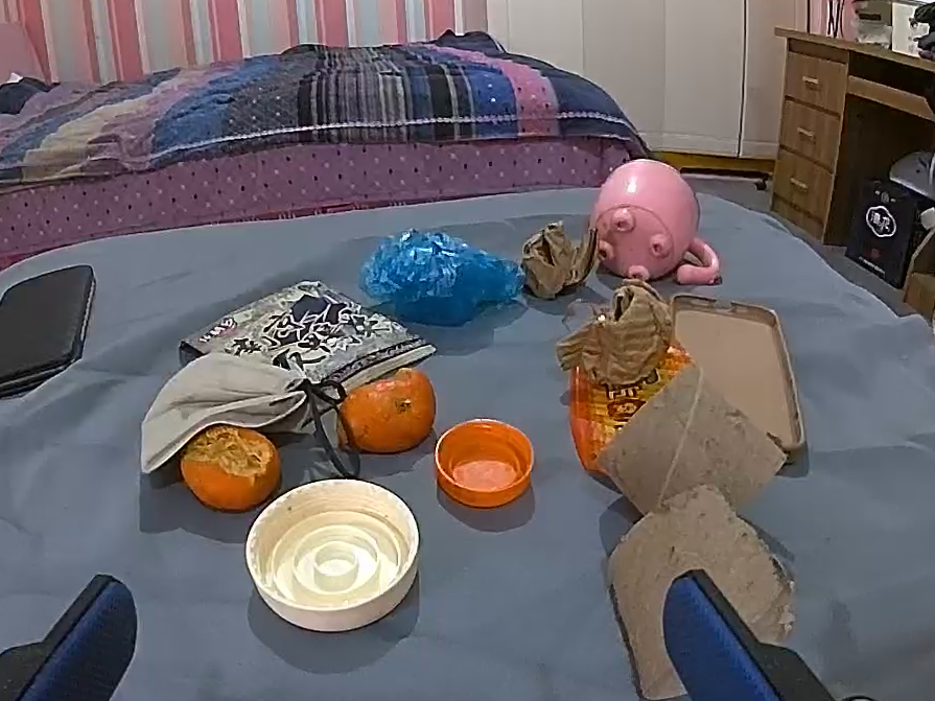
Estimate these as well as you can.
Ignore everything else; how wide is the round cream plastic lid seen at x=331, y=557?
approx. 6.2 centimetres
Would the crinkled blue plastic bag seen at x=439, y=275 go between two walls 8.5 centimetres apart? True or false?
true
Straight-line distance, the smooth pink pig-shaped mug seen at x=648, y=228 to the tan phone case seen at x=737, y=364?
approx. 12.2 centimetres
2.6 centimetres of clearance, enough for the small orange cap seen at x=483, y=463? True or false?
false
I'd like the distance from the camera to the limp grey drawstring pouch seen at x=230, y=405.
approx. 28.0 centimetres
Guess how far the printed black-and-white packet seen at x=308, y=337 is from the lens.
approx. 34.6 centimetres
